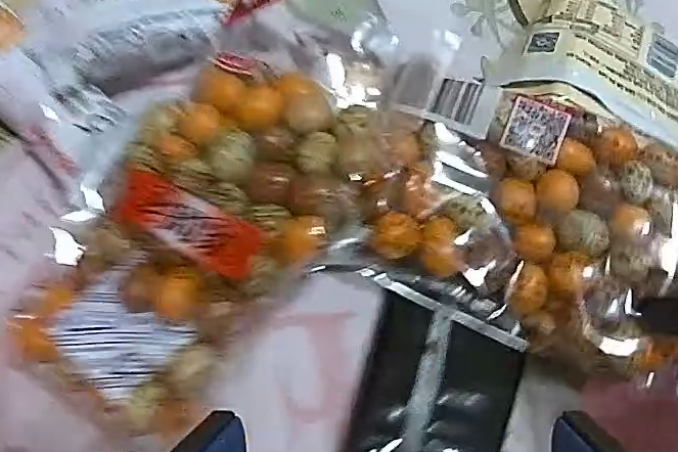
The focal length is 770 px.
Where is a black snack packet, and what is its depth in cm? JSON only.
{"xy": [436, 394], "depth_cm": 25.5}
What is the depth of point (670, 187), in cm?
26.7
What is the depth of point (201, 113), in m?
0.26
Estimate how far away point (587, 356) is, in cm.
26.5
